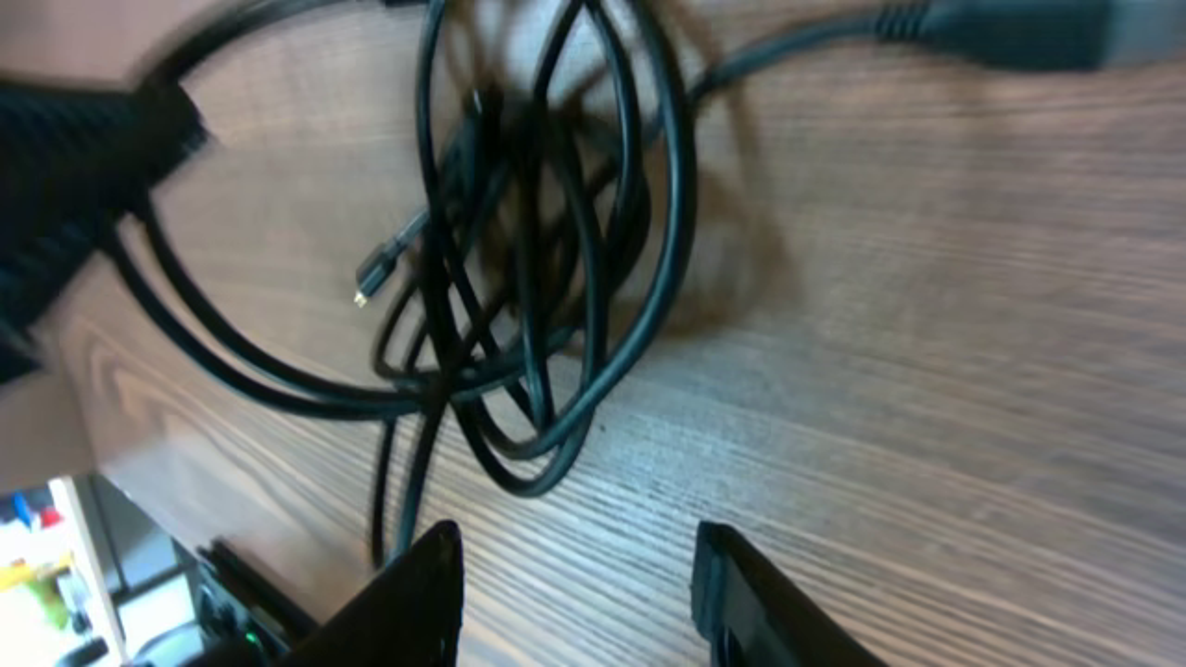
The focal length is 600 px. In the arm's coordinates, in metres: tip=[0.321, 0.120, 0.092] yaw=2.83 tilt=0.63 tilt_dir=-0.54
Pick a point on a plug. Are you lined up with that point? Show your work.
Plug: pixel (1023, 36)
Going straight down, the gripper lands at: (792, 368)
Error right in the image ≈ 0.042 m
Error up in the image ≈ 0.085 m
Image right, in the arm's axes = (cos(yaw), sin(yaw)) = (cos(2.83), sin(2.83)) = (-0.952, 0.307)
Image up, in the arm's axes = (-sin(yaw), cos(yaw)) = (-0.307, -0.952)
Move = error right · image right + error up · image up = 0.042 · (-0.952, 0.307) + 0.085 · (-0.307, -0.952) = (-0.066, -0.068) m
Target = tip + move = (0.321, 0.120) + (-0.066, -0.068) = (0.255, 0.052) m
Distance to move = √((-0.066)² + (-0.068)²) = 0.095 m
Lined up (within 0.02 m)? 0.095 ≥ 0.02, so no
